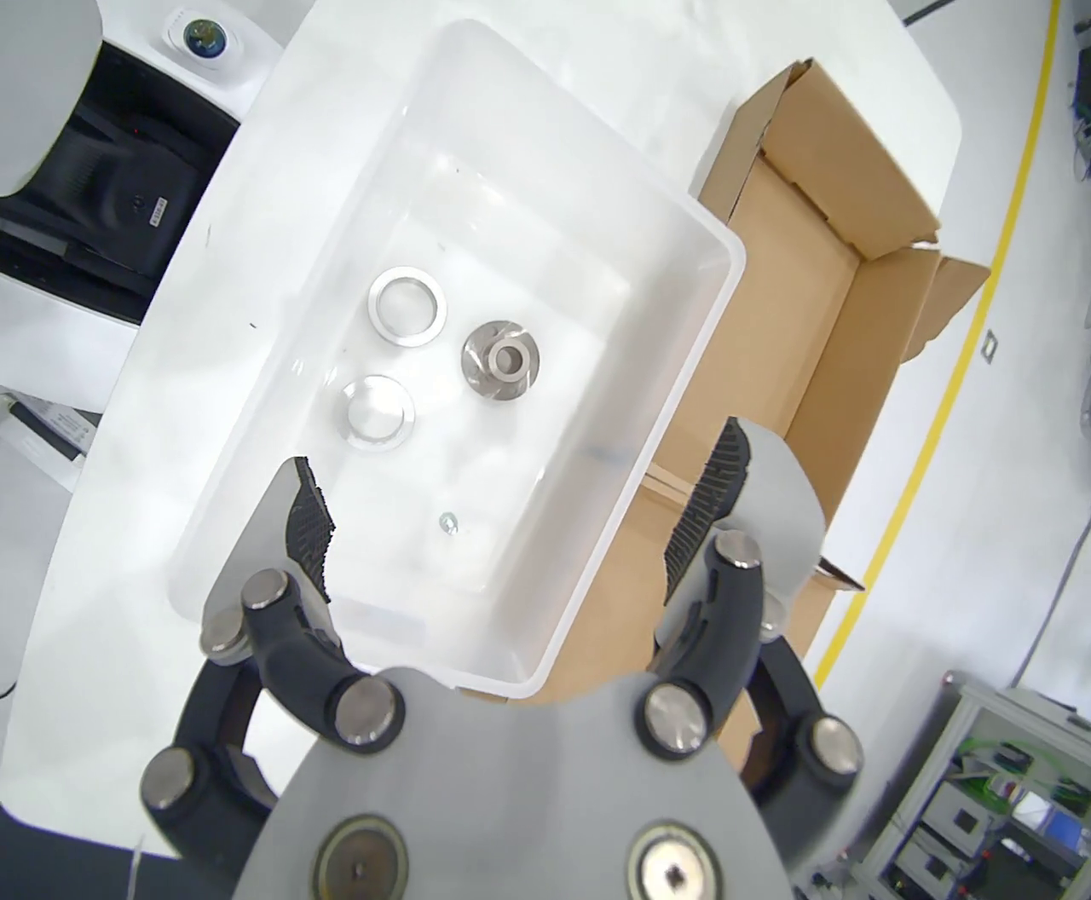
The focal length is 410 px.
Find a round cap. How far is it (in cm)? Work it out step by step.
Pixel: (378, 411)
Edge pixels: (375, 375), (383, 450)
Size in the image = √((383 - 375)² + (450 - 375)²) = 75 px
Actual size ≈ 4.9 cm
Distance from the camera = focal length · actual size / size in the image = 410 · 4.9 / 75 = 26.8 cm
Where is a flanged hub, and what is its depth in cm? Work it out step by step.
Pixel: (499, 358)
Edge pixels: (500, 320), (500, 400)
Size in the image = 400 - 320 = 80 px
Actual size ≈ 5.5 cm
Distance from the camera = focal length · actual size / size in the image = 410 · 5.5 / 80 = 28.2 cm
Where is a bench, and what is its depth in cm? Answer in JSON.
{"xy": [109, 459], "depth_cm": 23.0}
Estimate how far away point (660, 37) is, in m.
0.298
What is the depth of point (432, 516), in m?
0.297
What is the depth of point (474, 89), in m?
0.211
